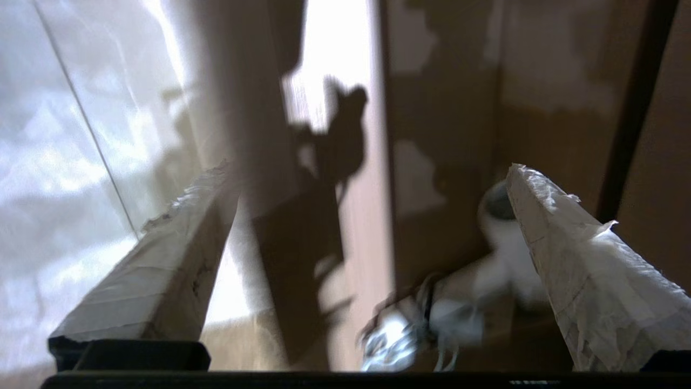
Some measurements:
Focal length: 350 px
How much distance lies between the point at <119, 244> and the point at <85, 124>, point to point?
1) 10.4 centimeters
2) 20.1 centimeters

1) 10.4 centimeters

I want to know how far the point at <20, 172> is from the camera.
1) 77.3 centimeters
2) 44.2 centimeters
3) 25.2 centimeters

3) 25.2 centimeters

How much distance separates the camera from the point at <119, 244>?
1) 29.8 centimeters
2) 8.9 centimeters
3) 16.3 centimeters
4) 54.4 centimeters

1) 29.8 centimeters

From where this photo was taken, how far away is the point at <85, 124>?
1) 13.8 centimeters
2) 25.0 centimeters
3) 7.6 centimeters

2) 25.0 centimeters

